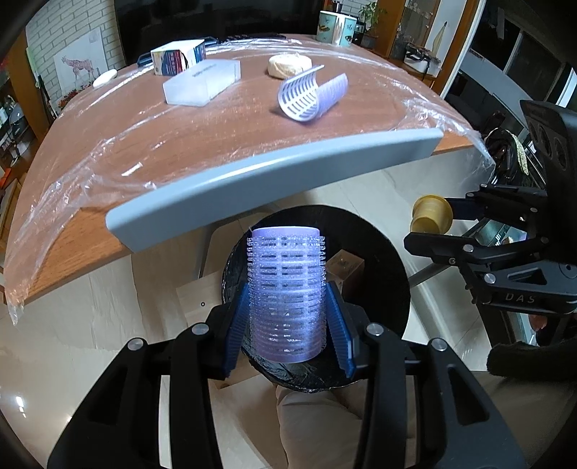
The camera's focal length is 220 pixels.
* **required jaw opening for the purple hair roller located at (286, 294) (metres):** 0.037
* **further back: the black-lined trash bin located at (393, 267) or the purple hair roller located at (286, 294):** black-lined trash bin
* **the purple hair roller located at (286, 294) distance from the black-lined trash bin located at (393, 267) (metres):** 0.227
